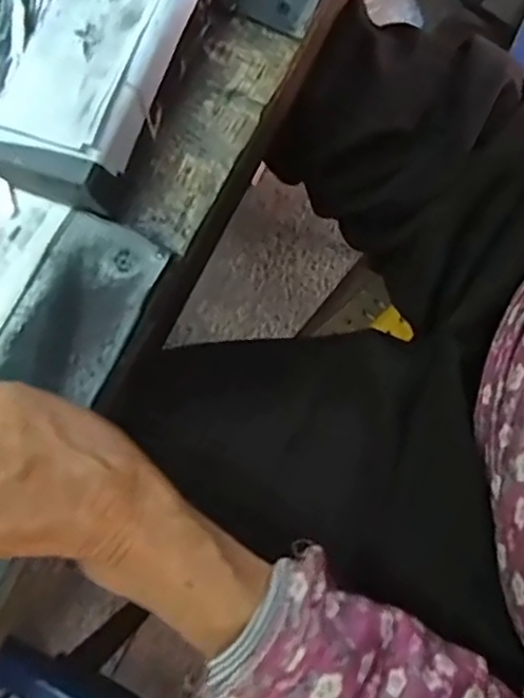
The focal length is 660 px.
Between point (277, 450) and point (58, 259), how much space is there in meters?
0.177

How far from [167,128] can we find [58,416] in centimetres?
18.7

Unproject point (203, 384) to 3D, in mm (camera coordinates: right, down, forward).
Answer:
(-33, 17, 426)

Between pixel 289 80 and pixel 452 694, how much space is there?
0.305 meters

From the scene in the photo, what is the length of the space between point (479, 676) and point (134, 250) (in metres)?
0.243

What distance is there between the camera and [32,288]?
33.5 centimetres

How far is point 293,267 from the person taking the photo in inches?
40.17

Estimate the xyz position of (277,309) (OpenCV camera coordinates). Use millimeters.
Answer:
(28, -69, 1004)

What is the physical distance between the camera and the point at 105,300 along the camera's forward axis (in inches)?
12.99

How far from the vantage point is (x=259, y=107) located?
1.151ft

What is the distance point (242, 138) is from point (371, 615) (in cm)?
23.7

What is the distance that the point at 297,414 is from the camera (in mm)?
428

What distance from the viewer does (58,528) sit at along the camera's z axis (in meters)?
0.229

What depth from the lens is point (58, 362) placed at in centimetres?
32.2

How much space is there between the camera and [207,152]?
1.142 ft

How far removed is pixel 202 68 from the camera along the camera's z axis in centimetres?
35.6

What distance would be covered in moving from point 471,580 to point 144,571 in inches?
9.66

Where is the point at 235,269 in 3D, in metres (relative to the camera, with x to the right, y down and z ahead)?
(-0.036, -0.132, 1.018)
